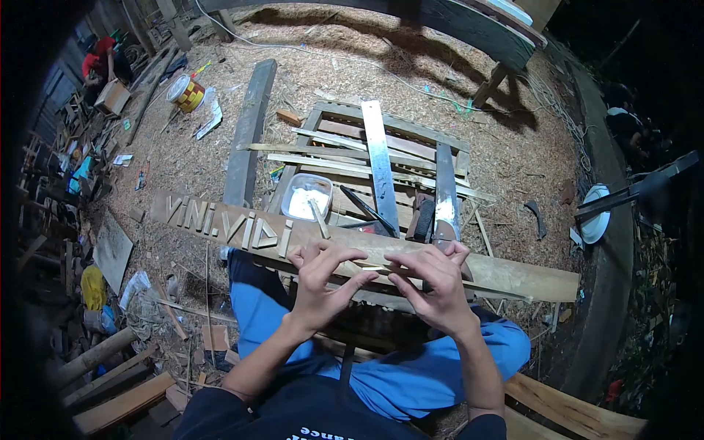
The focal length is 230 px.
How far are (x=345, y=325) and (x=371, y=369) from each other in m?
0.331

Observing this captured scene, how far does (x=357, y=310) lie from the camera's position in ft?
2.534

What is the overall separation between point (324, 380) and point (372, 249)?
296 mm

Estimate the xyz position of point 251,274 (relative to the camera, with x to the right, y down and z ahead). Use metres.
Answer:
(-0.265, 0.117, 0.496)

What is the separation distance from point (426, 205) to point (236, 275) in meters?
0.488

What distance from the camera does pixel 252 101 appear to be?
33.68 inches

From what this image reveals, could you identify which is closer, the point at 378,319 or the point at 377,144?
the point at 377,144

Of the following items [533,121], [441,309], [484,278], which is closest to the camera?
[441,309]

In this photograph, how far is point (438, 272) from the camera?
9.69 inches

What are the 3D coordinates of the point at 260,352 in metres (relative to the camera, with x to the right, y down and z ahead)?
(-0.154, 0.193, 0.282)

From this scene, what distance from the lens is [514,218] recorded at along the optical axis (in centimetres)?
89.0

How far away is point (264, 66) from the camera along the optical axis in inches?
34.91

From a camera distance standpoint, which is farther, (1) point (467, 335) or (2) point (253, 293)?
(2) point (253, 293)

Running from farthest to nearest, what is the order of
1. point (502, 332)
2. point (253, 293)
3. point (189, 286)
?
1. point (189, 286)
2. point (253, 293)
3. point (502, 332)

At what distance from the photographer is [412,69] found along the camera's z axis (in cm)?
97.0

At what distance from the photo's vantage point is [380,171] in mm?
449

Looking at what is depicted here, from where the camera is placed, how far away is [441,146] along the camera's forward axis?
465mm

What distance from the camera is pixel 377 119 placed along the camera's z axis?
44.6cm

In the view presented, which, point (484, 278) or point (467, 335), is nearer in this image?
point (467, 335)

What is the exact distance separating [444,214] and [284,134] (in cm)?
77.9

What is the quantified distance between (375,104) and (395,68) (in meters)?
0.784

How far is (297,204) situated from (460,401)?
547mm

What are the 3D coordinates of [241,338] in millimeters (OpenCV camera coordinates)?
(-289, 273, 445)
